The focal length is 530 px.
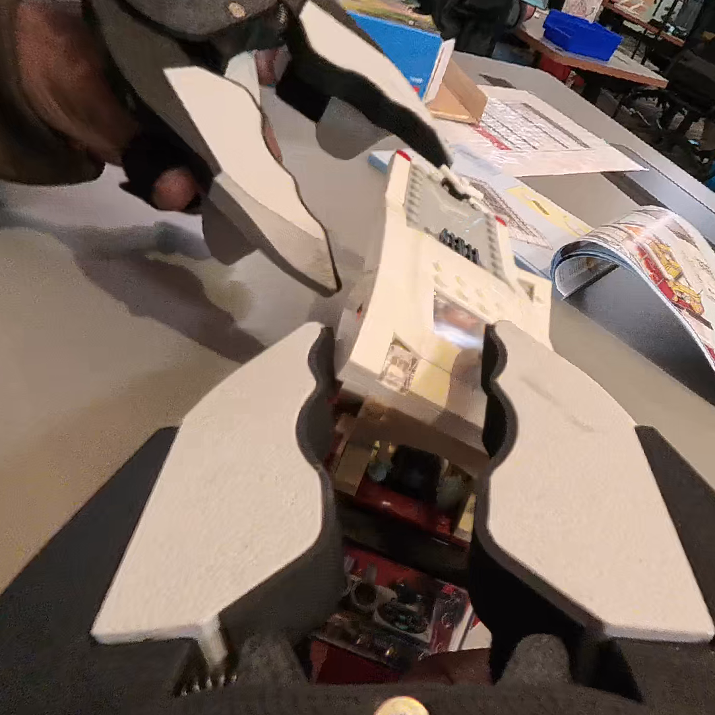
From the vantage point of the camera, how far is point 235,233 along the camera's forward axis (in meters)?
0.216

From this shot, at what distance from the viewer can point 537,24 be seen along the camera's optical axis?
2427mm

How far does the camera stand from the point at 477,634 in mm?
179

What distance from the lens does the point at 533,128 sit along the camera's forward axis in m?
0.612

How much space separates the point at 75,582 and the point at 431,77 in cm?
55.9

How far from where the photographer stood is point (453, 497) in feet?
0.462

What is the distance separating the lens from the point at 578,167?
55.9cm

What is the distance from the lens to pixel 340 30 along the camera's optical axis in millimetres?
238

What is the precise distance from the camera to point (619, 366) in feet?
1.036

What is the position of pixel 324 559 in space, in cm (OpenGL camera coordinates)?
(-0.4, -2.7, -7.3)

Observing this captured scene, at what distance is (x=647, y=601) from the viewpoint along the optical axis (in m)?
0.061

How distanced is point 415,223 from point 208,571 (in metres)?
0.125

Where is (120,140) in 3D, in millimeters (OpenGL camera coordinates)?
(-97, 92, -239)

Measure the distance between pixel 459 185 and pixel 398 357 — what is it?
0.109 m

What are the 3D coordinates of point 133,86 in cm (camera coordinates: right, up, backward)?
(-7.0, 8.9, -18.3)
